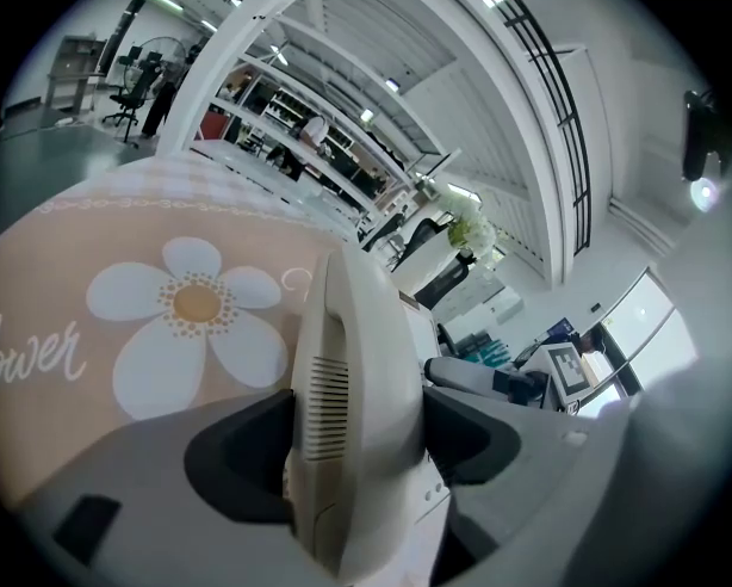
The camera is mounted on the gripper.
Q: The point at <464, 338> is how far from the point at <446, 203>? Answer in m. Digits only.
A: 3.201
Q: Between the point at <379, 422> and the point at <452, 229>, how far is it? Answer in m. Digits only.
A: 0.354
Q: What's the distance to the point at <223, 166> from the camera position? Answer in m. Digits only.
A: 0.273
